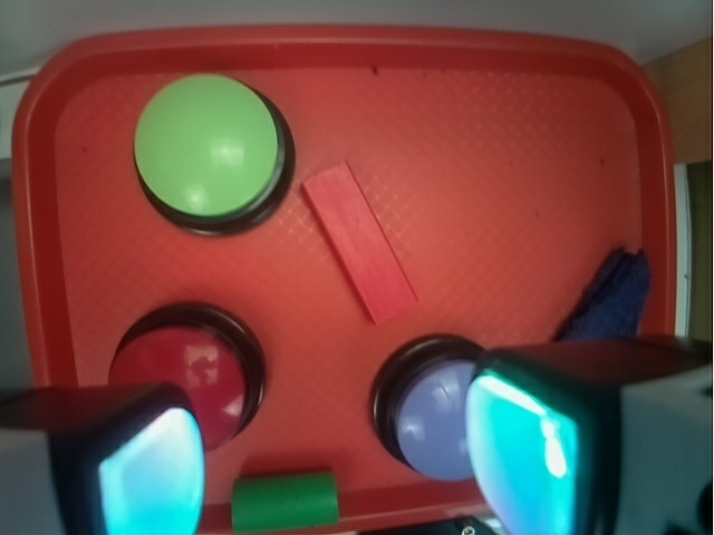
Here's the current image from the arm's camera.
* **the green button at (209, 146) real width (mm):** 69
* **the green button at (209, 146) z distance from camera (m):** 0.17
